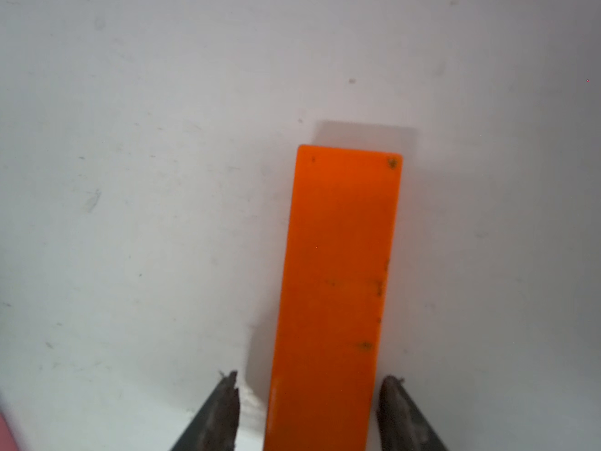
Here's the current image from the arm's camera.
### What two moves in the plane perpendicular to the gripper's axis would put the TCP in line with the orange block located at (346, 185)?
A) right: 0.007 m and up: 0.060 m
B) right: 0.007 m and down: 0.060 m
A) right: 0.007 m and up: 0.060 m

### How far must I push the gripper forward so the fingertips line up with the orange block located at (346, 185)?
0.012 m

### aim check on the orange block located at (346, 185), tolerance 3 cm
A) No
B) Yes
A) No

